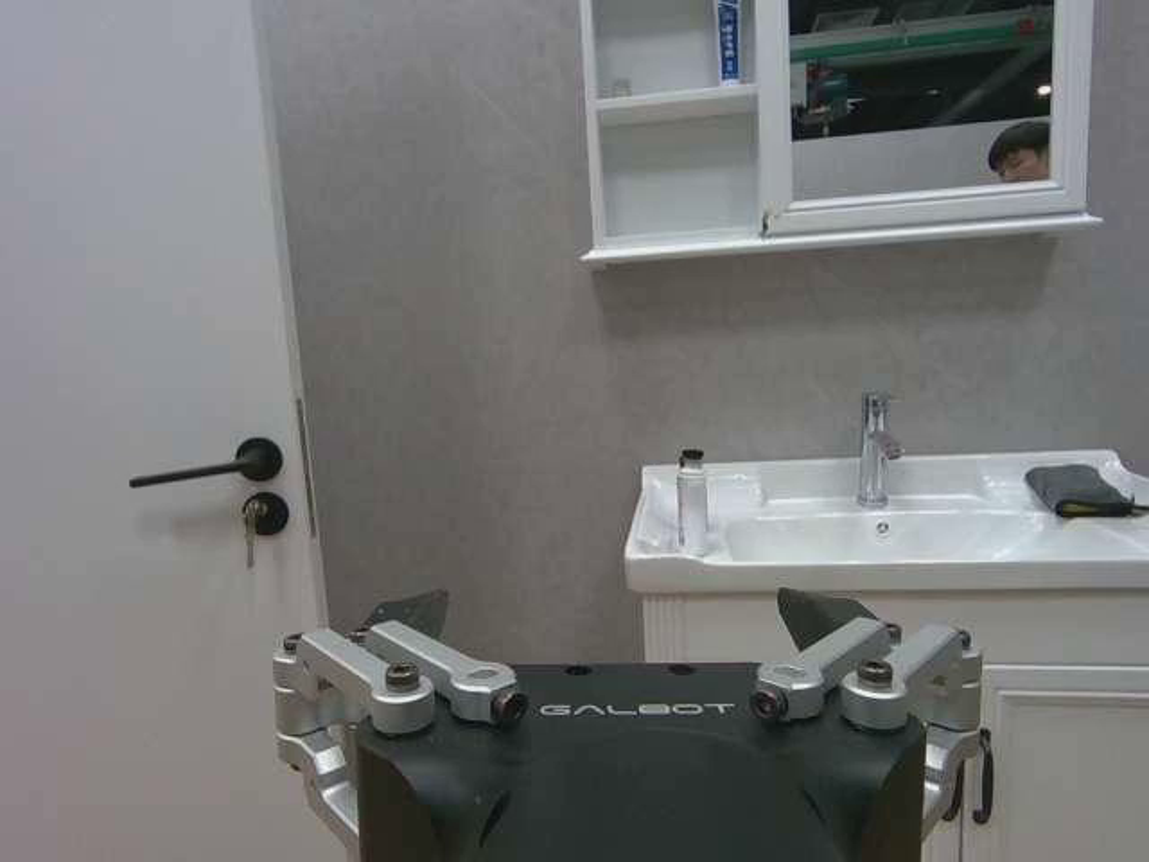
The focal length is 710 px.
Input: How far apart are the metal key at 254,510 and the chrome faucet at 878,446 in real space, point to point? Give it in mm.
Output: ~969 mm
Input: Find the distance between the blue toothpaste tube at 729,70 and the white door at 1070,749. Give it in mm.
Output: ~1107 mm
